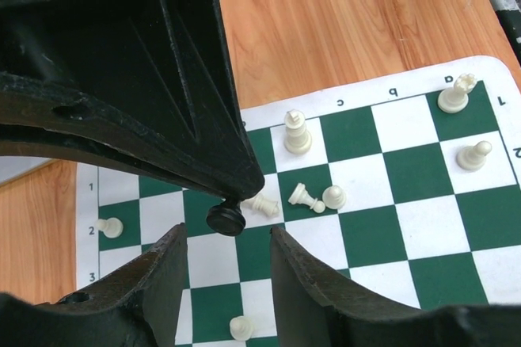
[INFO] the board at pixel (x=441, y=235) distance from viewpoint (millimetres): 216
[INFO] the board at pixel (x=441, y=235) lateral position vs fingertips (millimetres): 135 right
